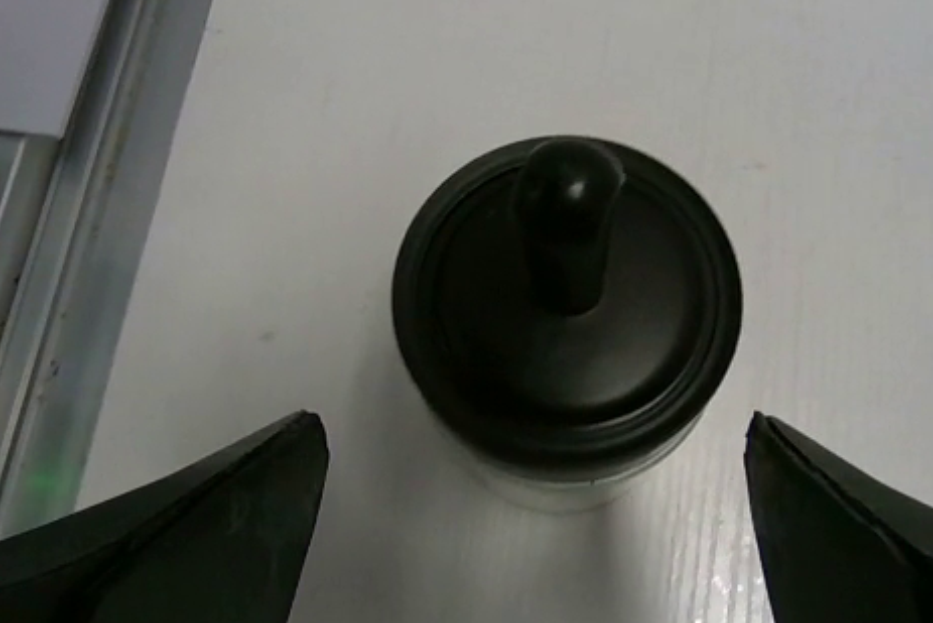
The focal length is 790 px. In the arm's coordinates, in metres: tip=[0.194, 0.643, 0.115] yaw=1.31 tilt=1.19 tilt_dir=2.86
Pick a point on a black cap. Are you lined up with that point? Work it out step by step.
Black cap: at (567, 305)
Spot straight below the gripper: (533, 434)
Error right in the image ≈ 0.006 m
Error up in the image ≈ 0.017 m
Image right, in the arm's axes = (cos(yaw), sin(yaw)) = (cos(1.31), sin(1.31)) = (0.258, 0.966)
Image up, in the arm's axes = (-sin(yaw), cos(yaw)) = (-0.966, 0.258)
Move = error right × image right + error up × image up = 0.006 × (0.258, 0.966) + 0.017 × (-0.966, 0.258) = (-0.015, 0.010) m
Target = tip + move = (0.194, 0.643) + (-0.015, 0.010) = (0.179, 0.653) m
Distance to move = √((-0.015)² + 0.010²) = 0.018 m
Lined up (within 0.02 m)? 0.018 < 0.02, so yes
